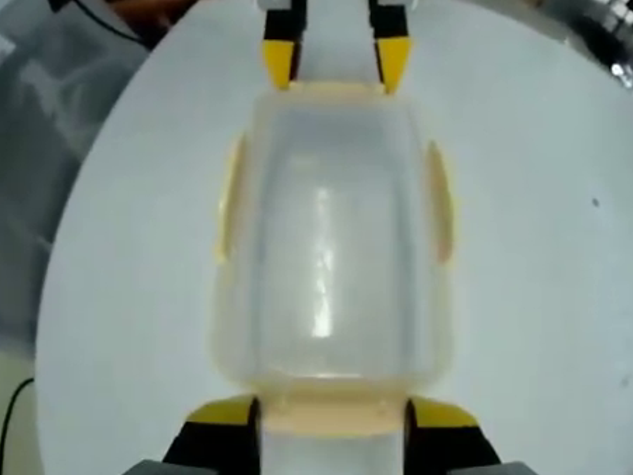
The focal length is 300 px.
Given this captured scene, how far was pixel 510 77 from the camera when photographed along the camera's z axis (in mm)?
306

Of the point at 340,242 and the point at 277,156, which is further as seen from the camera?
the point at 277,156

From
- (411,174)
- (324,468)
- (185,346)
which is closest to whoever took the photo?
(324,468)

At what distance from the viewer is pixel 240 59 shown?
0.988ft

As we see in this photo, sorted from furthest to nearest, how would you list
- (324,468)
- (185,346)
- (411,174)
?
(411,174)
(185,346)
(324,468)

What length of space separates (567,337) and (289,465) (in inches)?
9.63

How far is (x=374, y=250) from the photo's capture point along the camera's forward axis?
0.651 feet

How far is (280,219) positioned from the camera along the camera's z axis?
20.8 centimetres

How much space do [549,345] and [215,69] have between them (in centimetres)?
43.3

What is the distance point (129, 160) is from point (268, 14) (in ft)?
0.62

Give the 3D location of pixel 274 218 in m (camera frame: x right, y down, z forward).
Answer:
(-0.030, -0.014, 0.210)

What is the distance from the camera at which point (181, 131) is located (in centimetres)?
25.7

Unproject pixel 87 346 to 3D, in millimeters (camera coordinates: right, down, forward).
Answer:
(-190, 82, 180)

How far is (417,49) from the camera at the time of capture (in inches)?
12.28

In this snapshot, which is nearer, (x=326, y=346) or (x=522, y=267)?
(x=326, y=346)

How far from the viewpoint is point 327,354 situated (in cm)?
17.3

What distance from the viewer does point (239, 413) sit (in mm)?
84

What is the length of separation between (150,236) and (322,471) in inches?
8.46

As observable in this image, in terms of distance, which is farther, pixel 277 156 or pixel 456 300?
pixel 277 156

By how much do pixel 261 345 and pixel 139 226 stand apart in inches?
5.61

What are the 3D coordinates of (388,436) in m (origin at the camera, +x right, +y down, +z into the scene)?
(0.046, 0.128, 0.158)

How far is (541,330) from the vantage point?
0.594ft

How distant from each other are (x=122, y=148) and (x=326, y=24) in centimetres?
29.9
